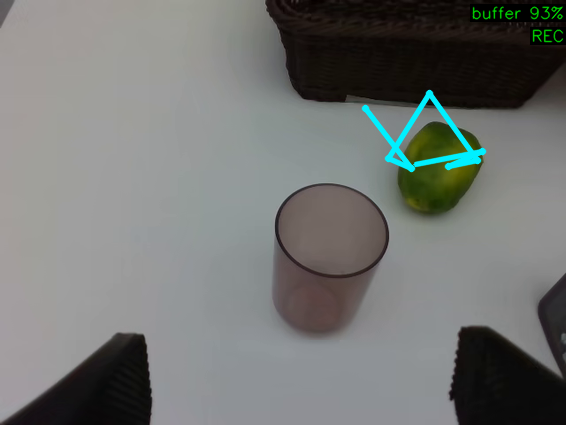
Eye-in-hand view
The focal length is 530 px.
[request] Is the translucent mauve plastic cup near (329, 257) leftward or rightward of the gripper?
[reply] right
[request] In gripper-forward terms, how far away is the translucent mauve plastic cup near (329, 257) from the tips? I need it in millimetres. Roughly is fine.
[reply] roughly 242 mm
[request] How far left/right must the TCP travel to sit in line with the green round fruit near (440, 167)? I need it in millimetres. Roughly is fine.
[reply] 119 mm right
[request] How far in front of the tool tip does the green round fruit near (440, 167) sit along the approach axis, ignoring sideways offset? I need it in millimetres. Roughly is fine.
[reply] roughly 306 mm
